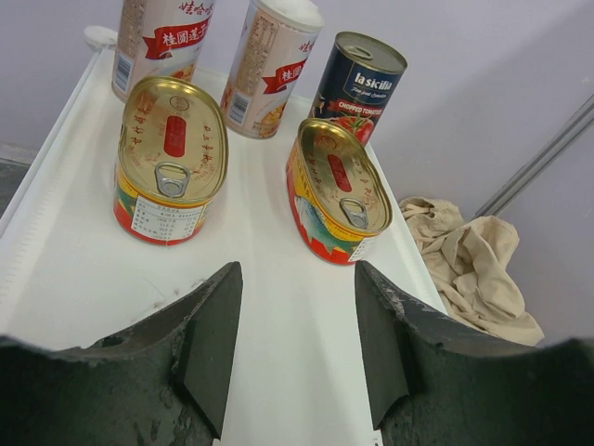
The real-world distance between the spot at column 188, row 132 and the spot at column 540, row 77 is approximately 70 centimetres.
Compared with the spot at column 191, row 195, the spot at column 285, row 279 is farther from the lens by 3 centimetres.
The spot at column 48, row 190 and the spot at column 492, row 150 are 83 centimetres apart.
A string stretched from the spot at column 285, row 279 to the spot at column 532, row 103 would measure 72 centimetres.
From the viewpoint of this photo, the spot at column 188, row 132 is 27 centimetres away.
